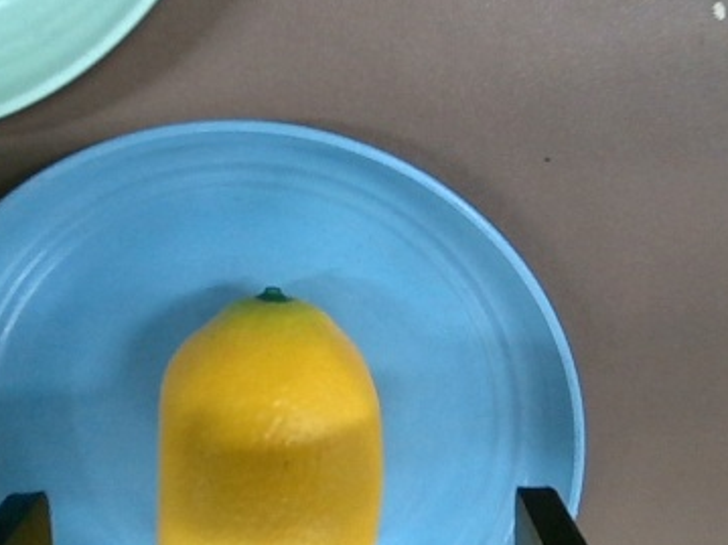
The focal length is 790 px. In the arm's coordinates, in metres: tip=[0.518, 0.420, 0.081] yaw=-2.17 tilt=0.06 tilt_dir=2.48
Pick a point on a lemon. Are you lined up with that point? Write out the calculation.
Lemon: at (270, 462)
Going straight down, the gripper lands at: (288, 462)
Error right in the image ≈ -0.004 m
Error up in the image ≈ 0.000 m
Image right, in the arm's axes = (cos(yaw), sin(yaw)) = (cos(-2.17), sin(-2.17)) = (-0.564, -0.826)
Image up, in the arm's axes = (-sin(yaw), cos(yaw)) = (0.826, -0.564)
Move = error right × image right + error up × image up = -0.004 × (-0.564, -0.826) + 0.000 × (0.826, -0.564) = (0.002, 0.003) m
New position = tip + move = (0.518, 0.420) + (0.002, 0.003) = (0.520, 0.423) m
Distance to move = √(0.002² + 0.003²) = 0.004 m
Lined up (within 0.02 m)? 0.004 < 0.02, so yes
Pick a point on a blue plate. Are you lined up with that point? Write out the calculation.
Blue plate: at (45, 337)
Going straight down, the gripper lands at: (288, 462)
Error right in the image ≈ -0.072 m
Error up in the image ≈ 0.015 m
Image right, in the arm's axes = (cos(yaw), sin(yaw)) = (cos(-2.17), sin(-2.17)) = (-0.564, -0.826)
Image up, in the arm's axes = (-sin(yaw), cos(yaw)) = (0.826, -0.564)
Move = error right × image right + error up × image up = -0.072 × (-0.564, -0.826) + 0.015 × (0.826, -0.564) = (0.053, 0.051) m
New position = tip + move = (0.518, 0.420) + (0.053, 0.051) = (0.571, 0.471) m
Distance to move = √(0.053² + 0.051²) = 0.074 m
Lined up (within 0.02 m)? 0.074 ≥ 0.02, so no
